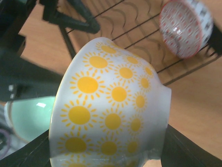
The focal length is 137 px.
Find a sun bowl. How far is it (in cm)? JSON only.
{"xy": [111, 115], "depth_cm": 7.0}
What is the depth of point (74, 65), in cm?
7.4
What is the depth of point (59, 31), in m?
0.412
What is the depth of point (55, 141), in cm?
6.7
